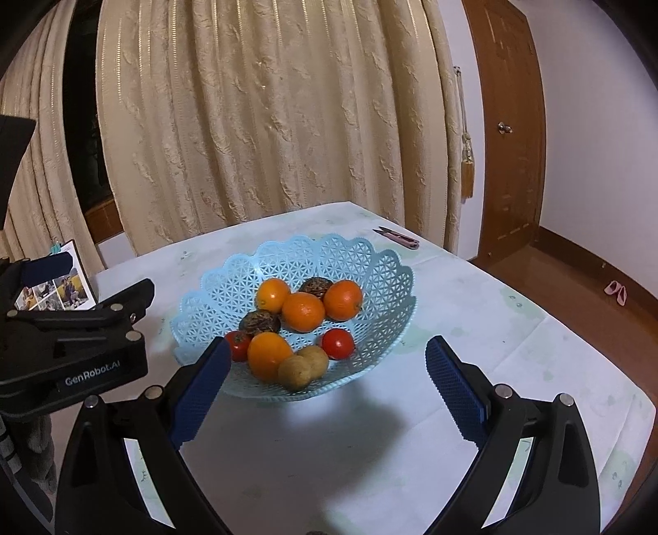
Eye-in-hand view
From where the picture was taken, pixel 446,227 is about 95.1 cm away.
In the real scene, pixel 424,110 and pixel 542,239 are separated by 186.6 cm, point to point.
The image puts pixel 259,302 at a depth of 25.1 cm.
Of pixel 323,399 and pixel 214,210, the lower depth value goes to pixel 323,399.
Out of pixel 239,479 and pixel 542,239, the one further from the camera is pixel 542,239.
